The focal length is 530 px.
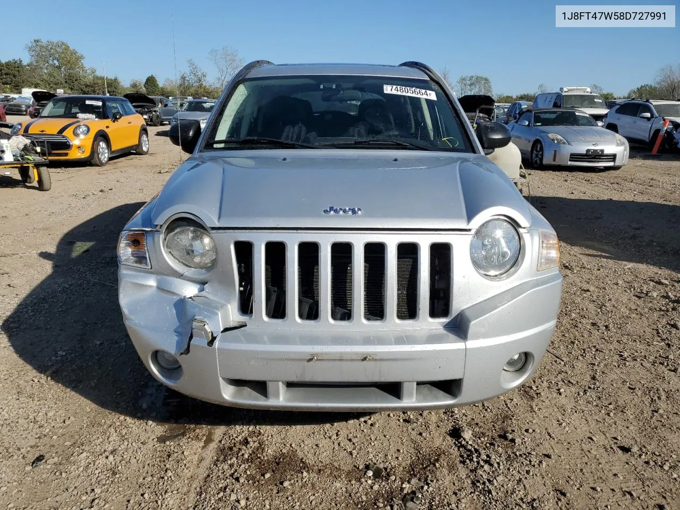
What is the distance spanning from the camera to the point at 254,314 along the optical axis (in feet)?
7.27

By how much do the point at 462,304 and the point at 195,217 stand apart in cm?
120

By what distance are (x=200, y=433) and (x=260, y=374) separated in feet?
2.42

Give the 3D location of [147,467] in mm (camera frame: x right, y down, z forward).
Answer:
(-867, 959, 2373)

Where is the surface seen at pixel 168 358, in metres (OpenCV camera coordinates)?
(-0.75, 0.45, 2.30)

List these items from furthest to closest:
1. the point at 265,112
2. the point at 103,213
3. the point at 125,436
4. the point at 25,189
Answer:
the point at 25,189 → the point at 103,213 → the point at 265,112 → the point at 125,436

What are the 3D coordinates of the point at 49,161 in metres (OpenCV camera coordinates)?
(-5.91, -1.91, 10.70)

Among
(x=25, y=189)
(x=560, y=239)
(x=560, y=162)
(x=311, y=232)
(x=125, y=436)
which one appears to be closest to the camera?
(x=311, y=232)

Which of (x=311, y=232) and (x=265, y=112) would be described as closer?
(x=311, y=232)

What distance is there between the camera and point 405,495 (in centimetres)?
222

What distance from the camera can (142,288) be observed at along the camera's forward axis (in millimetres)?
2307

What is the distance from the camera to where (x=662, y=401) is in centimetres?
292

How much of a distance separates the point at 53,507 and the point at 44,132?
11.4 metres

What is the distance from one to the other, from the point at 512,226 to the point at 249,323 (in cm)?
122

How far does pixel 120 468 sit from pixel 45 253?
3.97 metres

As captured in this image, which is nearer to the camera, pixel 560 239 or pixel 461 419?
pixel 461 419

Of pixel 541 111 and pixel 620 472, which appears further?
pixel 541 111

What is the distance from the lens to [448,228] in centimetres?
219

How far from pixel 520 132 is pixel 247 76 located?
35.1 ft

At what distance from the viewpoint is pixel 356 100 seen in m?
3.56

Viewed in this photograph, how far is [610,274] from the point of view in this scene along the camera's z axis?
5.04m

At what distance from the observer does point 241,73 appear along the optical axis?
385cm

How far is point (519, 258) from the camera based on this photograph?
2.30 m
